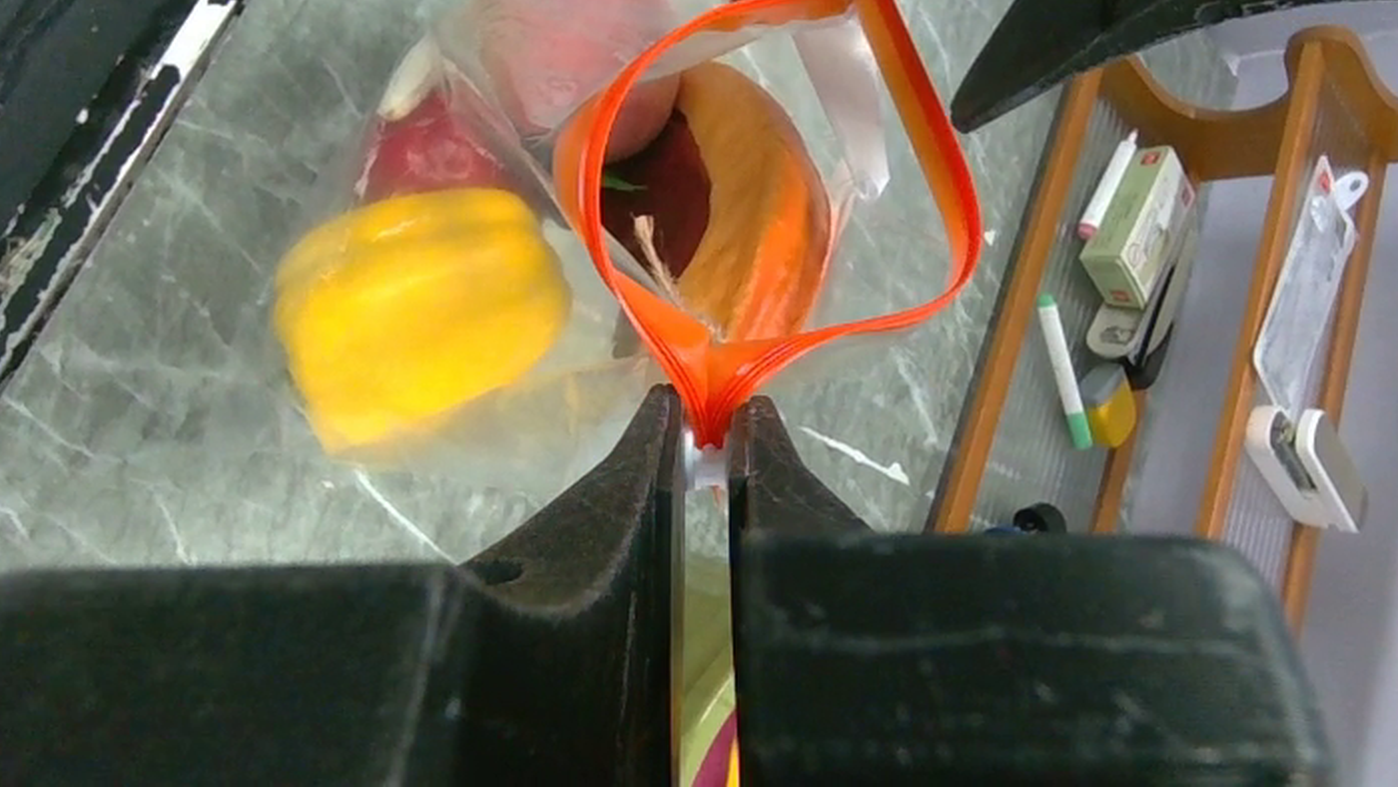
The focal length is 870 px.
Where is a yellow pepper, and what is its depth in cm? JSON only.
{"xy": [422, 306], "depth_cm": 26.2}
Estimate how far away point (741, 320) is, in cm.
19.7
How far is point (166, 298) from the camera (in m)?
0.31
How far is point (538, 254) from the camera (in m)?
0.28
